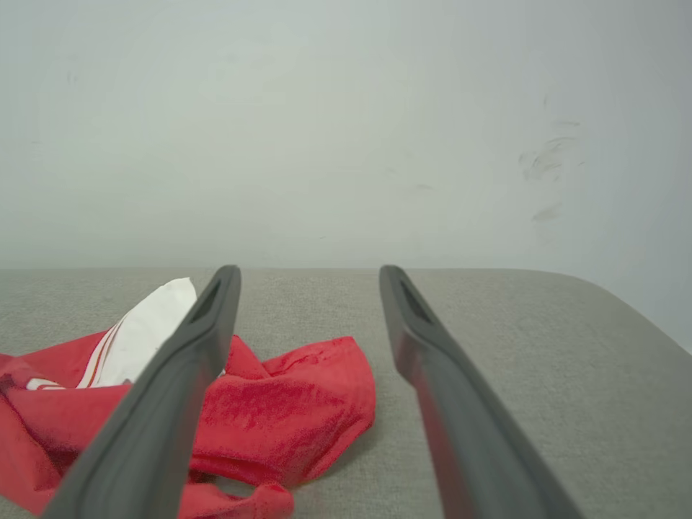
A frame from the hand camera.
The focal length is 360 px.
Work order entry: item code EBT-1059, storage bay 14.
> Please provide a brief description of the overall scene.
A crumpled red cloth with a white section and striped trim lies on a flat grey surface, towards the left of the view. Two dark gripper fingers extend into the foreground, and a plain, pale wall with a few faint smudges stands behind.
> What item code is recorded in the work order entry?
The recorded item code is EBT-1059.
> Tell me how much more distant the spot at pixel (615,287) is than the point at (280,411). Give it in metres. Answer in a sentence.
Compared with the point at (280,411), the spot at pixel (615,287) is farther from the lens by 0.488 m.
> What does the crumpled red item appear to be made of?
Soft fabric
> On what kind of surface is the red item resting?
A flat grey surface with a rounded corner
> Could you estimate how far the spot at pixel (332,236) is from the camera? Give it in metres. Answer in a sentence.
From the lens, the spot at pixel (332,236) is about 0.610 m away.
